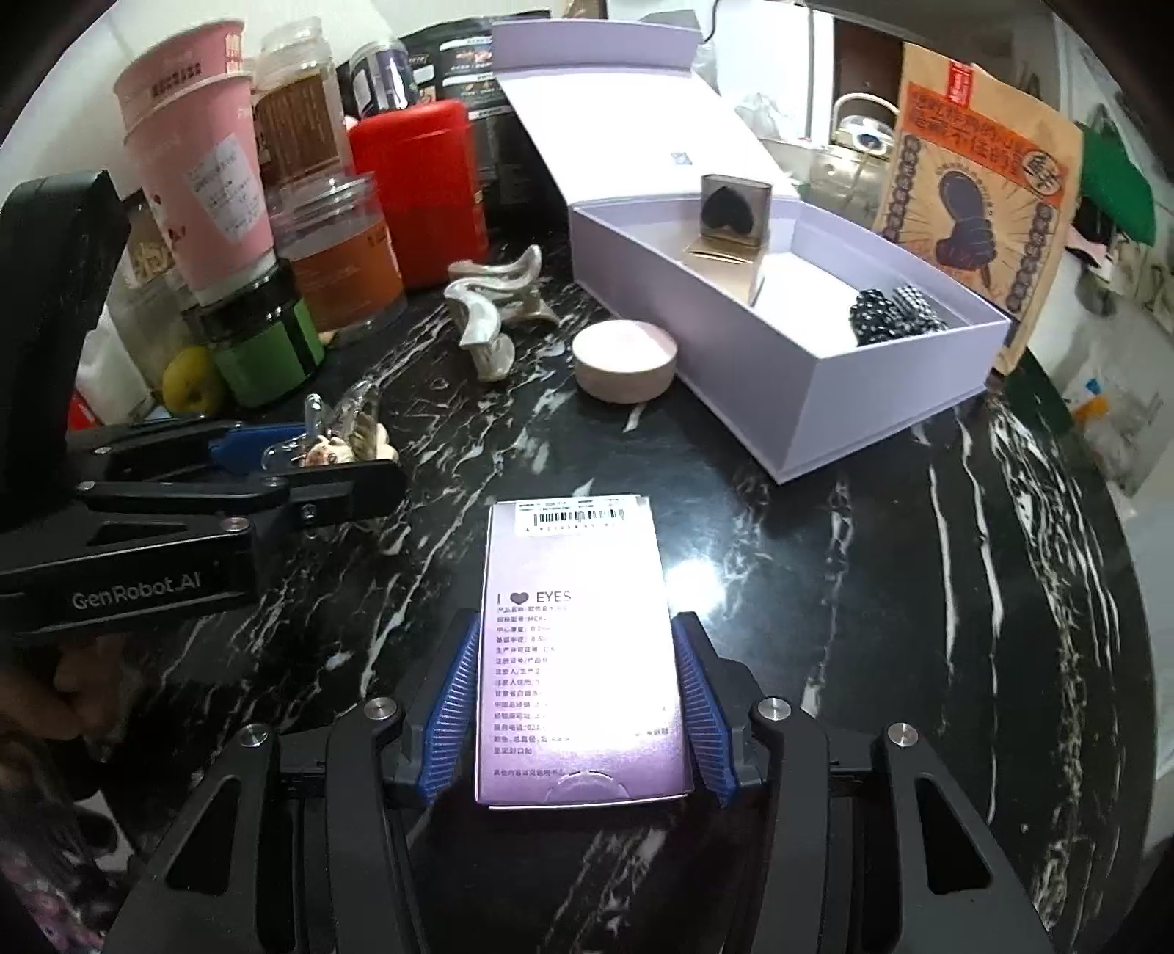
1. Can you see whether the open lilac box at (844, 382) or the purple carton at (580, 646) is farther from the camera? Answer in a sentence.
Of the open lilac box at (844, 382) and the purple carton at (580, 646), the one farther from the camera is the open lilac box.
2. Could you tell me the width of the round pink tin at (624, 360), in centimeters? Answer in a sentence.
The width across the round pink tin at (624, 360) works out to 4.7cm.
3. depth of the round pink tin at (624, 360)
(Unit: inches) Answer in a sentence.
The round pink tin at (624, 360) sits 7.6in from the camera.
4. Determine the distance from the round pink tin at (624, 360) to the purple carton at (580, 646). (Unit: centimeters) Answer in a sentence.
The direct distance between the round pink tin at (624, 360) and the purple carton at (580, 646) works out to 13.3cm.
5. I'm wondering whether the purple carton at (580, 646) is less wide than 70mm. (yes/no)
Yes.
